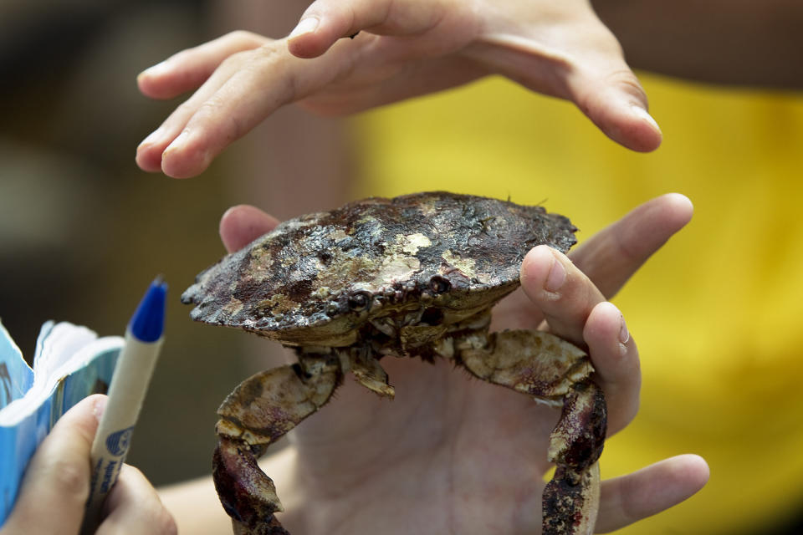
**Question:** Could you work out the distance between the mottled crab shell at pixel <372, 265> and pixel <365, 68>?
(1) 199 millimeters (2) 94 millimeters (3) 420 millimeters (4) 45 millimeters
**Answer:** 2

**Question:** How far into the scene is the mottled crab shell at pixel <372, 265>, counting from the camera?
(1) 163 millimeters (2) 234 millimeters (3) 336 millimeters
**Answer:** 3

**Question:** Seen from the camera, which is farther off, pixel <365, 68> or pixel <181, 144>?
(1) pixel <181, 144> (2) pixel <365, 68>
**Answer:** 2

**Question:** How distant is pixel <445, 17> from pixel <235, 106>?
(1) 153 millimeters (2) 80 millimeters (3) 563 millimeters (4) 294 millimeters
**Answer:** 2

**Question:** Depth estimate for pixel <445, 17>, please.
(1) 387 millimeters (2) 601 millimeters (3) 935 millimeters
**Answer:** 1

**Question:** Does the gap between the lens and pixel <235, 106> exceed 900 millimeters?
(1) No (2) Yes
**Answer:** 1

